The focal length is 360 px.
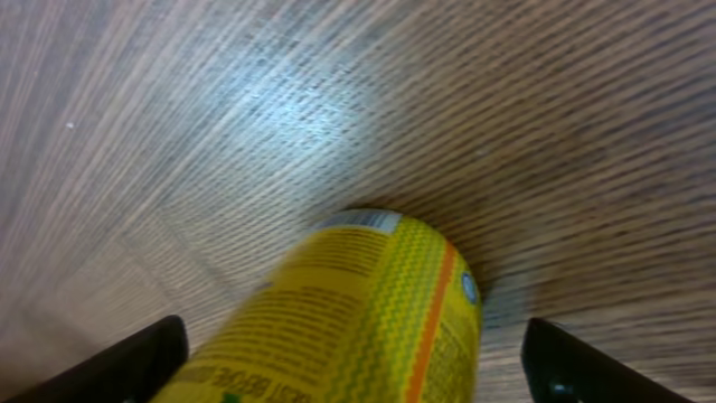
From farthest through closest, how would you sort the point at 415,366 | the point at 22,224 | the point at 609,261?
the point at 22,224
the point at 609,261
the point at 415,366

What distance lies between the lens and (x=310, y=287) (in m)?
0.075

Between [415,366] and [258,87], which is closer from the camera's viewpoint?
[415,366]

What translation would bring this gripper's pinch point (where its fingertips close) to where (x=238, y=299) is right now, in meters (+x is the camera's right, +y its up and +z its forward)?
(-0.047, -0.006, 0.054)

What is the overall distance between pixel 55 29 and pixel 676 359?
20.7cm

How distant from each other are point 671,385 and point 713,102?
0.244 feet

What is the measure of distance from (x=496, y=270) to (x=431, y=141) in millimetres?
40

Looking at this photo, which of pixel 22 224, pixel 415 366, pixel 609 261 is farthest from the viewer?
pixel 22 224

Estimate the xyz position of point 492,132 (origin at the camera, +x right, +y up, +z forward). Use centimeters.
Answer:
(3.2, 1.6, 8.3)

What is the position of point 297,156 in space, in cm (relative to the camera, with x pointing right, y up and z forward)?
(-1.7, 1.3, 10.6)

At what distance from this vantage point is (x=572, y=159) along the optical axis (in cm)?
7.9

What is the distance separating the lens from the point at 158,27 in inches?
4.09

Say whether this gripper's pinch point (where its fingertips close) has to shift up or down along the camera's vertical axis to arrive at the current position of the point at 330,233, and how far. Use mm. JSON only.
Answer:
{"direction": "up", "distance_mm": 26}

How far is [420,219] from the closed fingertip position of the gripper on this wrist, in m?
0.035

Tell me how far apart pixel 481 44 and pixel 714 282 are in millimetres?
74

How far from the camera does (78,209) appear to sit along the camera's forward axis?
6.46 inches

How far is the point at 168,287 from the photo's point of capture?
165 millimetres

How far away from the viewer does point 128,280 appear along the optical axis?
176 mm

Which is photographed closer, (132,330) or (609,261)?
(609,261)

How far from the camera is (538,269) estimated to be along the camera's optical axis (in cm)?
9.4

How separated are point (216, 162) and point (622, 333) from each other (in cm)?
12.7

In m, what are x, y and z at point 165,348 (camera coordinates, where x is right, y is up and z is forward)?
(-0.044, -0.035, 0.084)

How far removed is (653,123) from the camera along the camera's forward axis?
0.071 m

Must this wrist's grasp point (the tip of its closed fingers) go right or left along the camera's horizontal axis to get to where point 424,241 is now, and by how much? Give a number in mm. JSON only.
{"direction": "right", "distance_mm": 18}

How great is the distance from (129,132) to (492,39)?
4.80 inches

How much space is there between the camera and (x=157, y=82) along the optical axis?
0.113 metres

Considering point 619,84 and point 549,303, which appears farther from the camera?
point 549,303
